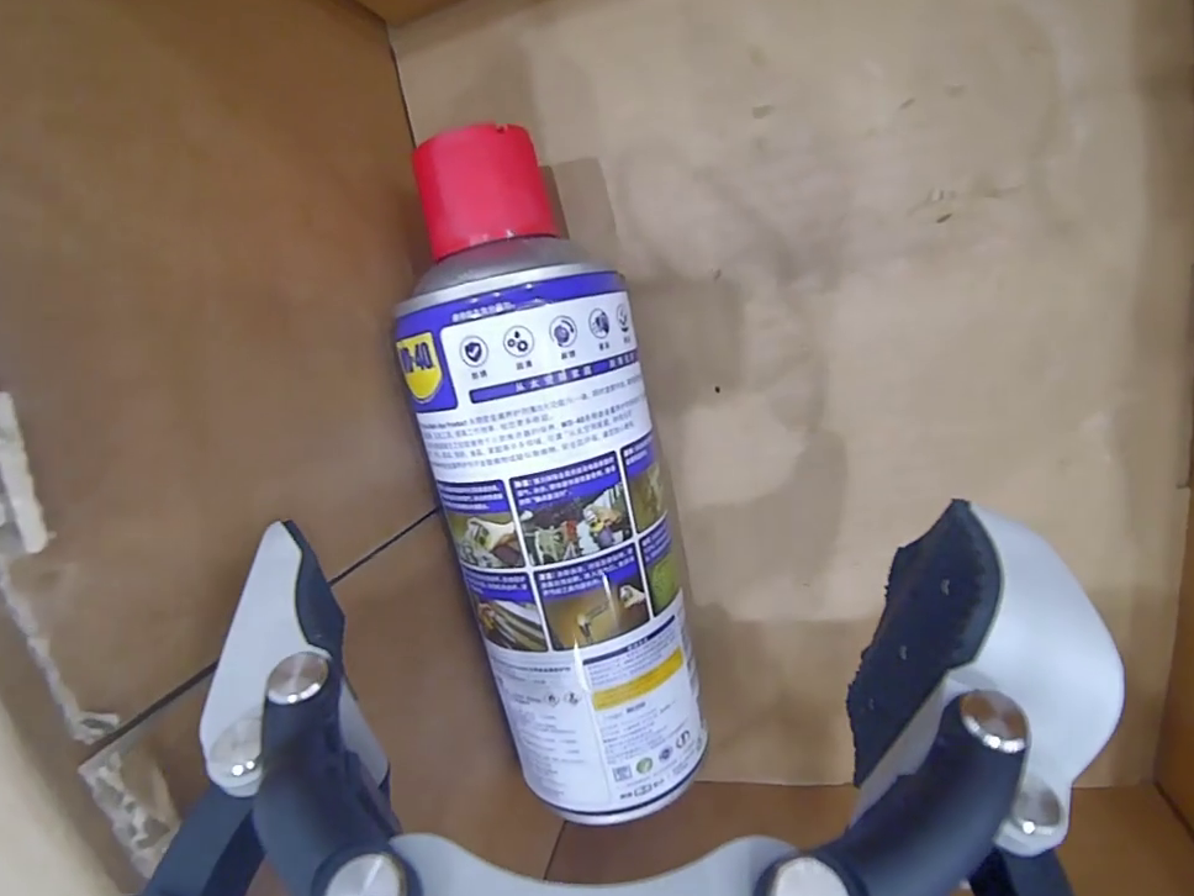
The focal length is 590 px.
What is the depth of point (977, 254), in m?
0.160
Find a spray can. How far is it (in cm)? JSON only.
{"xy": [548, 484], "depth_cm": 14.4}
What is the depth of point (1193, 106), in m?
0.135
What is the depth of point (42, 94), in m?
0.081
